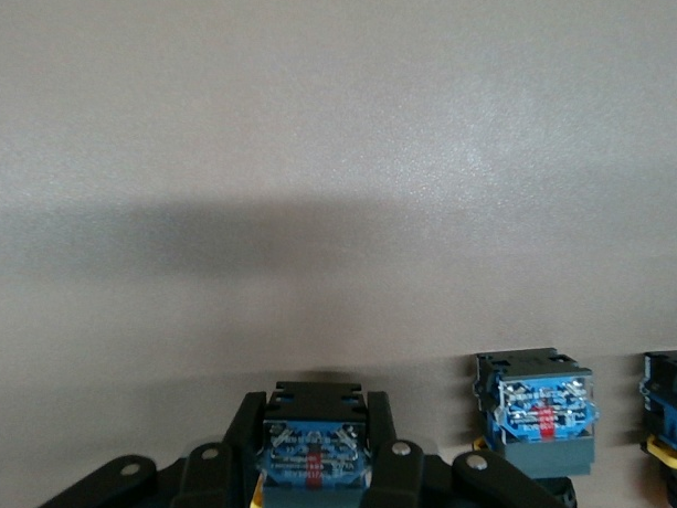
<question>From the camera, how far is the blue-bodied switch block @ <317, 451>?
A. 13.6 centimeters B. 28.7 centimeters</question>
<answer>A. 13.6 centimeters</answer>
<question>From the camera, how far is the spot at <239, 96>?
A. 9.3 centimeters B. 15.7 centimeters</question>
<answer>B. 15.7 centimeters</answer>
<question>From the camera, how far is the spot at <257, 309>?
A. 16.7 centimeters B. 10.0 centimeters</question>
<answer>A. 16.7 centimeters</answer>
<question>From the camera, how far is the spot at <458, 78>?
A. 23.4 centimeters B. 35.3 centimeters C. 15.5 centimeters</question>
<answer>C. 15.5 centimeters</answer>
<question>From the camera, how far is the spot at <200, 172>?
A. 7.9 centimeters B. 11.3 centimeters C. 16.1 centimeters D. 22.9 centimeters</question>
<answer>C. 16.1 centimeters</answer>
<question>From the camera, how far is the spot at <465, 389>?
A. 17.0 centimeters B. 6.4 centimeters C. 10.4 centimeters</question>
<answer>A. 17.0 centimeters</answer>
